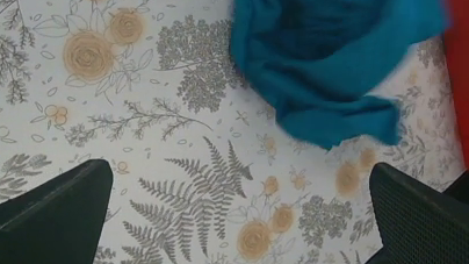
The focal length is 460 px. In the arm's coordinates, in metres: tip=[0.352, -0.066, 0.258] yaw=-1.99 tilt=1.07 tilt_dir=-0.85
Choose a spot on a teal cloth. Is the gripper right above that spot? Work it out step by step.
Teal cloth: pixel (333, 11)
Going straight down, the gripper lands at: (49, 149)
Offset right in the image ~ 0.213 m
Offset up in the image ~ 0.120 m
Image right, in the arm's axes = (cos(yaw), sin(yaw)) = (cos(-1.99), sin(-1.99)) = (-0.407, -0.913)
Image up, in the arm's axes = (-sin(yaw), cos(yaw)) = (0.913, -0.407)
Move = offset right * image right + offset up * image up = 0.213 * (-0.407, -0.913) + 0.120 * (0.913, -0.407) = (0.023, -0.243) m
Goal = tip + move = (0.352, -0.066) + (0.023, -0.243) = (0.375, -0.309) m
Length of the move = sqrt(0.023**2 + (-0.243)**2) = 0.244 m
Lined up (within 0.02 m)? 0.244 >= 0.02, so no
